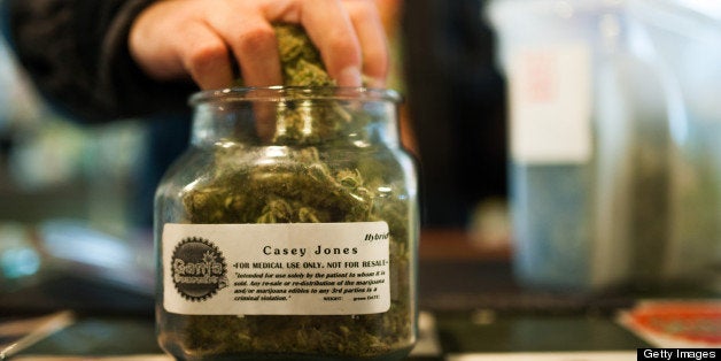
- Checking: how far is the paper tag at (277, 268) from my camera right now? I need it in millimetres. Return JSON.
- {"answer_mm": 443}
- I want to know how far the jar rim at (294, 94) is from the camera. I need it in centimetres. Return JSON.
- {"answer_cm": 46}
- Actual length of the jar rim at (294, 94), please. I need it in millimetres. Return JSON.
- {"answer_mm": 100}
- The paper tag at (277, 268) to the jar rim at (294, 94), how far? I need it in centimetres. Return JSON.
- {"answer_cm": 8}
